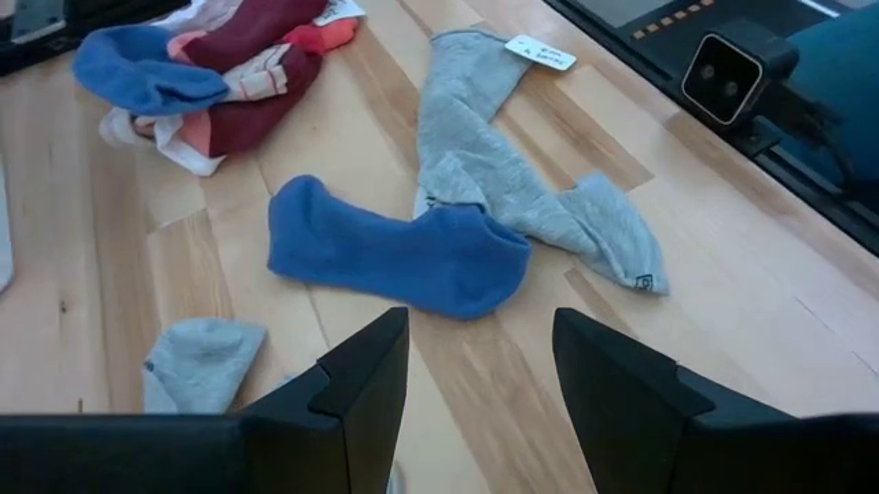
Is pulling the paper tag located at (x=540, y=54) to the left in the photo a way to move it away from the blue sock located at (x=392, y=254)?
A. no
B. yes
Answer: A
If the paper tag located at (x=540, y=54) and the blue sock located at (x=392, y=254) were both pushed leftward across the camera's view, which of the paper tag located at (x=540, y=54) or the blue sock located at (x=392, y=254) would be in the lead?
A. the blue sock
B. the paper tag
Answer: A
